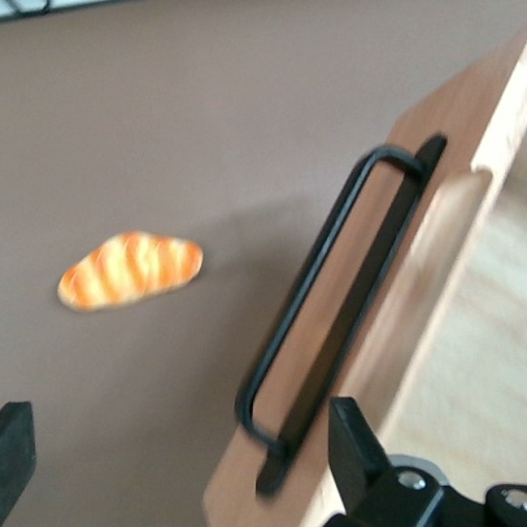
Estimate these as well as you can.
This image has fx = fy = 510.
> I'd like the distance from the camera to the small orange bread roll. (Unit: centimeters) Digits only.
48.2
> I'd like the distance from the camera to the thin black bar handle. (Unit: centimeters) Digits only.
25.1
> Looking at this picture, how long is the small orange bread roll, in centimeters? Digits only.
14.2
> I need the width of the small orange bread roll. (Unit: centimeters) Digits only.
6.7
